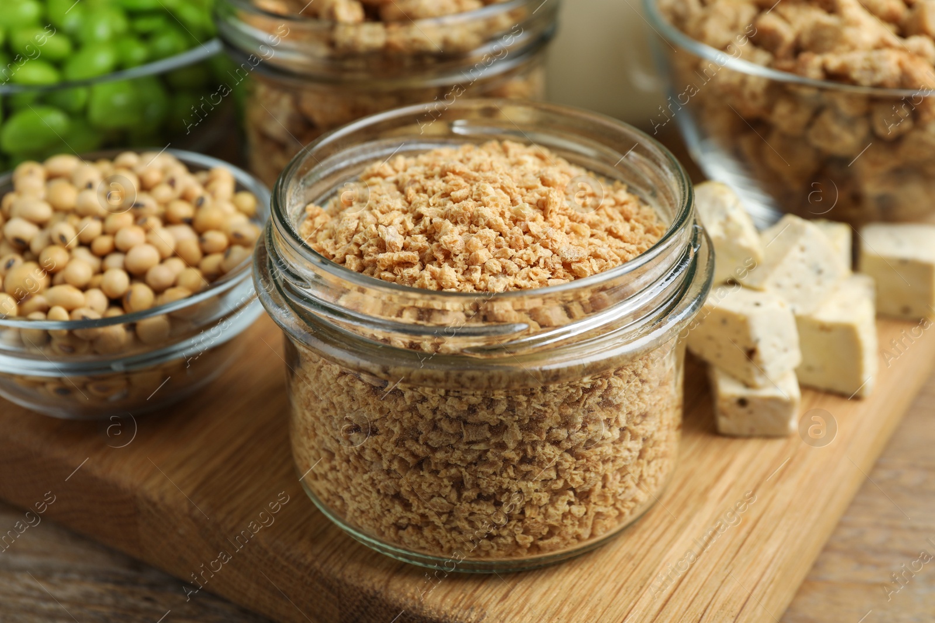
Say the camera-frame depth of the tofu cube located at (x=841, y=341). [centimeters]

I'd estimate 34.6 cm.

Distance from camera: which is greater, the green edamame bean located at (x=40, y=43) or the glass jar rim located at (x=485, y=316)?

The green edamame bean.

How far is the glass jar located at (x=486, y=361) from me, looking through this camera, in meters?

Estimated at 0.268 m.

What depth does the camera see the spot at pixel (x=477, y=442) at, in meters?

The depth is 0.275 m.

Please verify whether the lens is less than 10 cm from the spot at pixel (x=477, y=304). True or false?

false

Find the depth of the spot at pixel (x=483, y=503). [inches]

About 11.1 in from the camera.

